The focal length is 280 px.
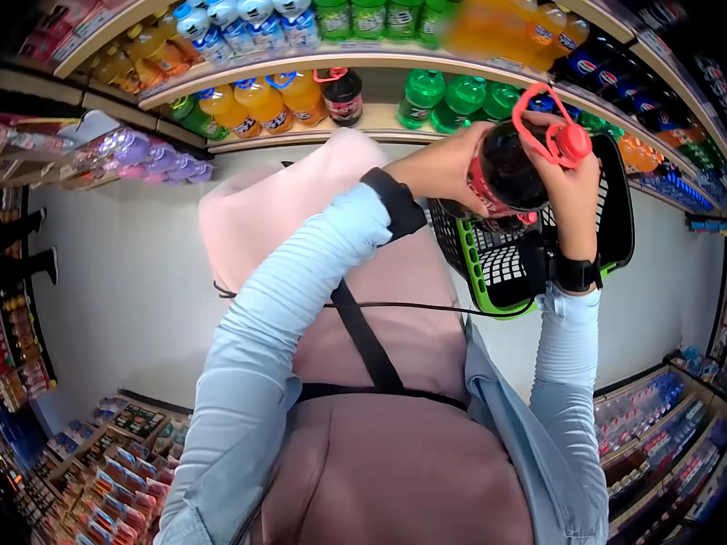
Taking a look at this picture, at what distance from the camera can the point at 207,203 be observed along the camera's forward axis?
485 mm

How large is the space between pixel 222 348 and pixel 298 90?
66.5cm

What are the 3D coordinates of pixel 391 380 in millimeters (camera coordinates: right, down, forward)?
(35, 132, 323)

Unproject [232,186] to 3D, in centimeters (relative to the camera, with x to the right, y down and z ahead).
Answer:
(-26.9, -17.8, 51.0)

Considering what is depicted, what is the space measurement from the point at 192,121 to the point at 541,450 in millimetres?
1038

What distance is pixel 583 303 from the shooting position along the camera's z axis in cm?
22.3

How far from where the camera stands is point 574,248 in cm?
20.5

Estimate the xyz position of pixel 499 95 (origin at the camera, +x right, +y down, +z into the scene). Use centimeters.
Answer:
(35.7, -46.5, 55.5)

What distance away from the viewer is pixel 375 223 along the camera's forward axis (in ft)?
0.852

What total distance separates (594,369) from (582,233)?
19.7 cm

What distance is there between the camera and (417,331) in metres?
0.394

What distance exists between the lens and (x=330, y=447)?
0.189 meters

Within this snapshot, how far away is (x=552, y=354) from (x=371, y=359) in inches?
9.22

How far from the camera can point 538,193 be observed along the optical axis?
245 mm

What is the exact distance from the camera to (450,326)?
1.341 feet

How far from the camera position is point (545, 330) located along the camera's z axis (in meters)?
0.287
